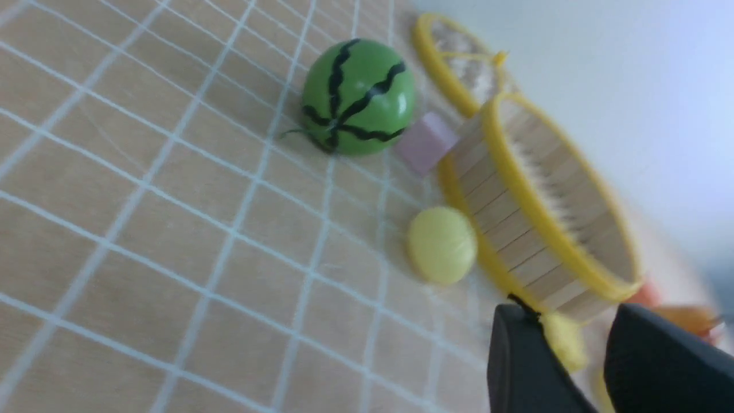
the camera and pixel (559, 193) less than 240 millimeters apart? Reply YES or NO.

NO.

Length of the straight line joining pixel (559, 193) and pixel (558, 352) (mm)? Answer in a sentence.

The 3D distance between pixel (559, 193) and pixel (558, 352) comes to 260 millimeters.

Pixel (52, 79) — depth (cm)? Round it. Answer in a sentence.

Pixel (52, 79) is at a depth of 24 centimeters.

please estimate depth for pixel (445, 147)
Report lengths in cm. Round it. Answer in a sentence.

The depth of pixel (445, 147) is 42 centimeters.

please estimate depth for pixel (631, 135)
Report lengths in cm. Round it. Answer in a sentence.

Along the camera's viewing axis, pixel (631, 135) is 87 centimeters out.

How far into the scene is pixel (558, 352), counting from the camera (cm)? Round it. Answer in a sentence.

The distance from the camera to pixel (558, 352) is 37 centimeters.

